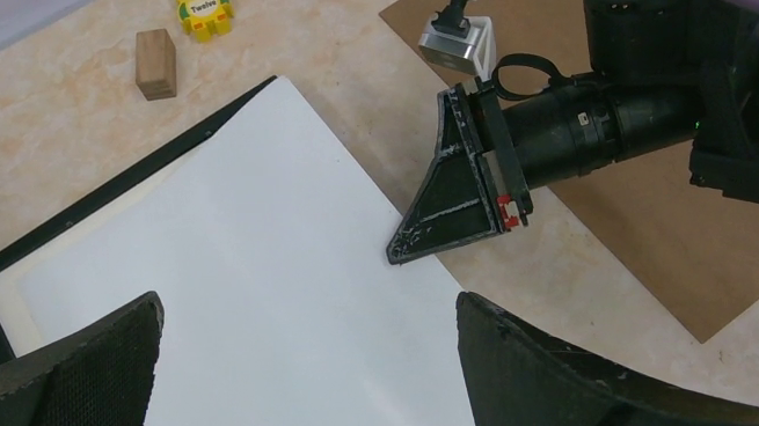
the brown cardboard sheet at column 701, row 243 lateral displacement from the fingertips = 316 mm right.
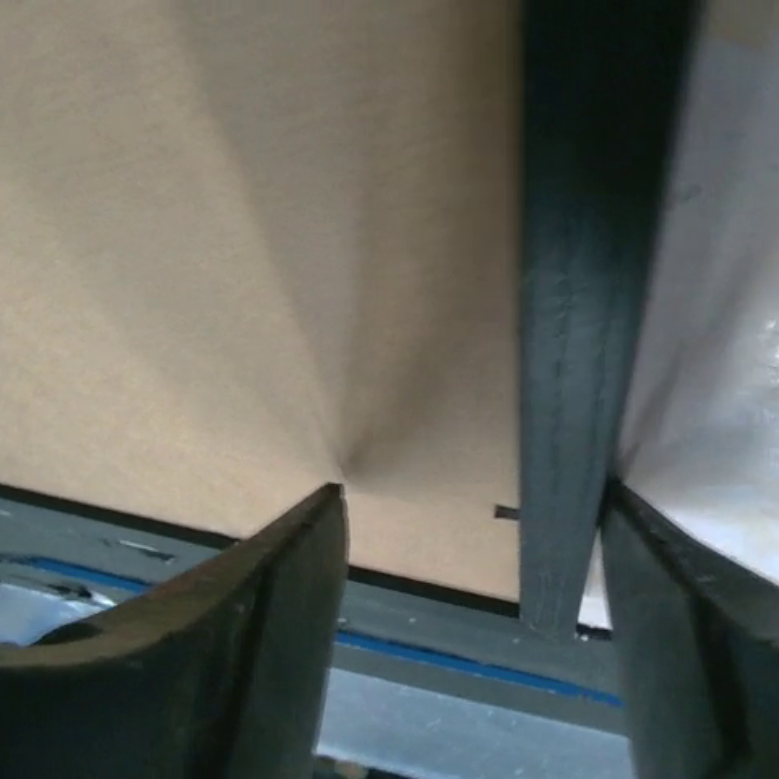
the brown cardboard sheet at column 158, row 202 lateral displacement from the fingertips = 47 mm left.
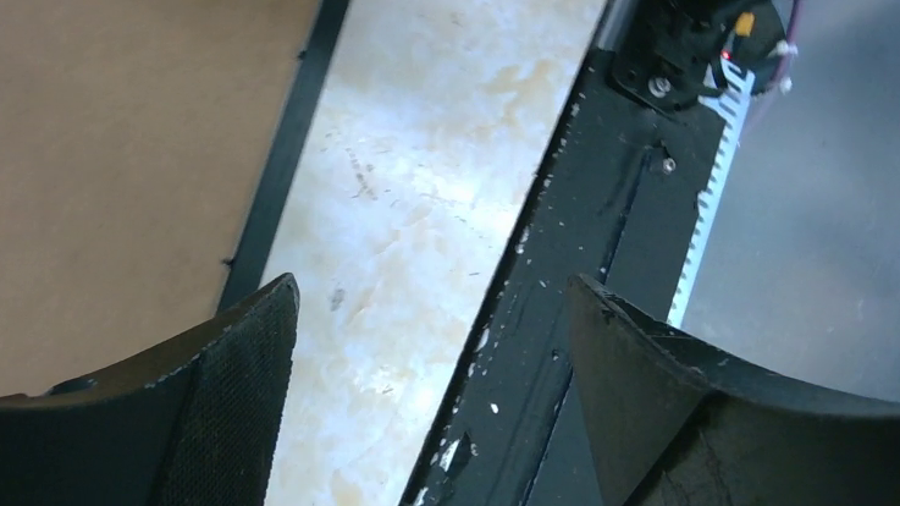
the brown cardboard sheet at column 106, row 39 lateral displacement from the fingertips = 159 mm left.
